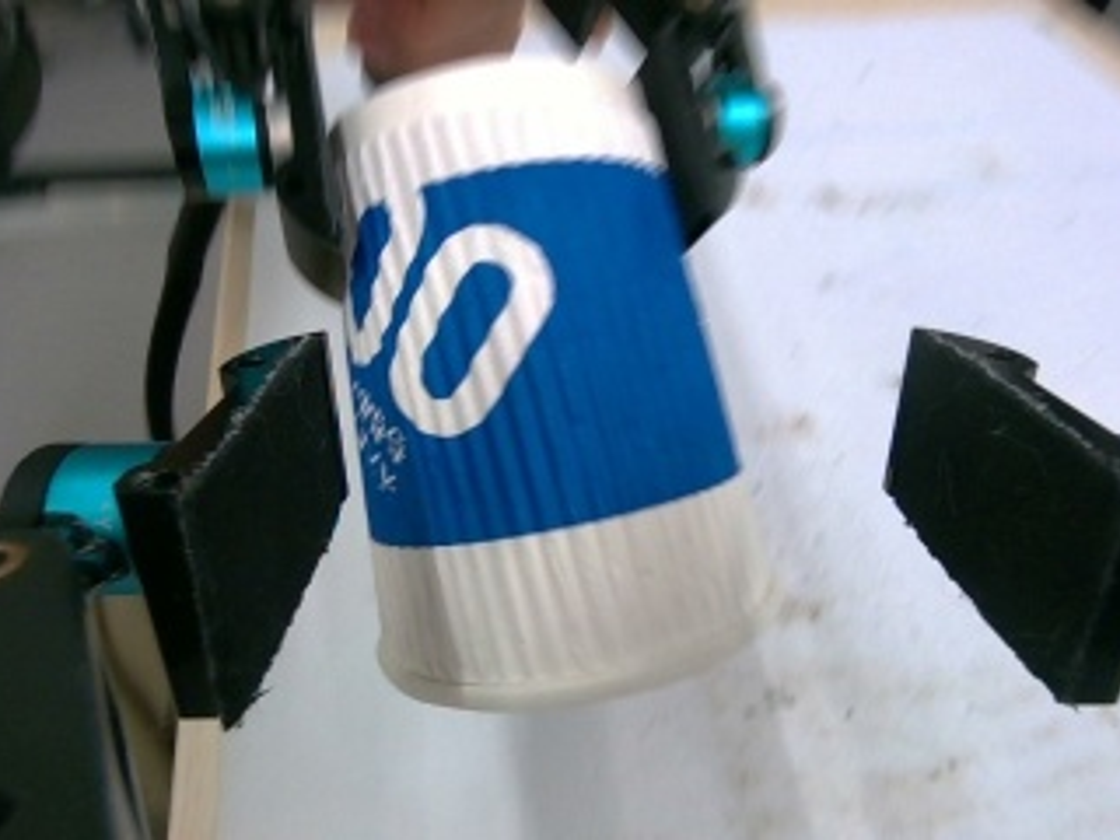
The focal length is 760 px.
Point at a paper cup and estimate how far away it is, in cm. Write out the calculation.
Pixel: (575, 568)
Edges: (517, 61), (582, 698)
Span in pixels = sqrt((582 - 517)^2 + (698 - 61)^2) = 640 px
True span ≈ 9.6 cm
Distance from the camera = focal length * true span / span in pixels = 760 * 9.6 / 640 = 11.4 cm
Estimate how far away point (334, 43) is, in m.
0.46
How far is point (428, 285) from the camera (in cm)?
10.9
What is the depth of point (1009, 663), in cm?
23.8
